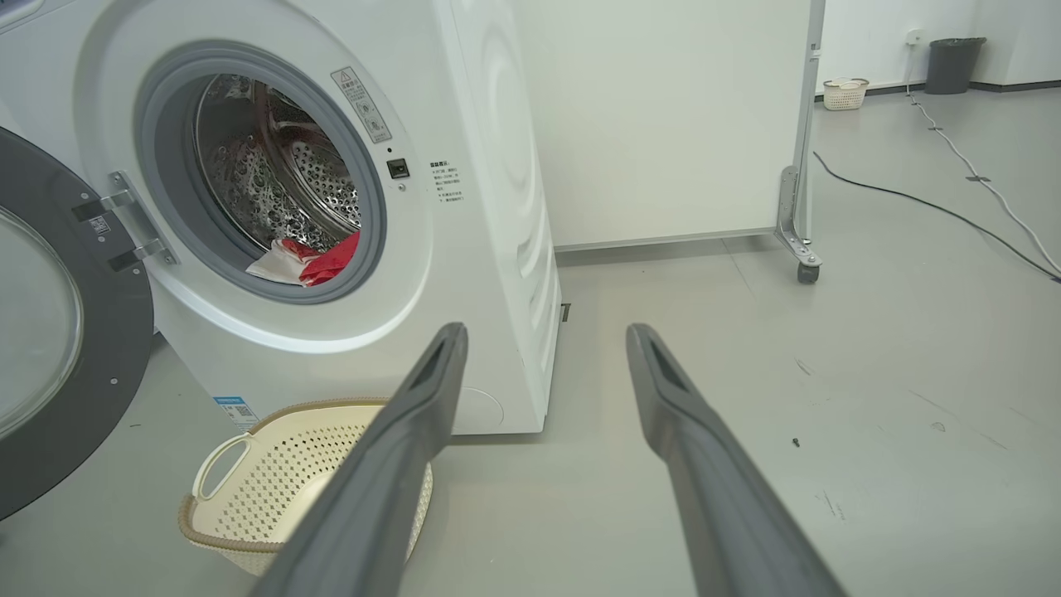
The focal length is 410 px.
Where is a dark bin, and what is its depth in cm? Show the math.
Position in the image: (951, 52)
Edges: (951, 93), (958, 39)
Apparent size = √((958 − 951)² + (93 − 39)²) = 54 px
Actual size ≈ 27.1 cm
Depth = focal length × actual size ÷ apparent size = 410 × 27.1 ÷ 54 = 205.8 cm
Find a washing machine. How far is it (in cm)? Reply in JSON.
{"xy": [230, 125], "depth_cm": 64.6}
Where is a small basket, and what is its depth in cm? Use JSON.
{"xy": [237, 521], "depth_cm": 56.6}
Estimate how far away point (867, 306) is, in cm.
85.9
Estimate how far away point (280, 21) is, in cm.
40.0
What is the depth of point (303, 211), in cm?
75.1
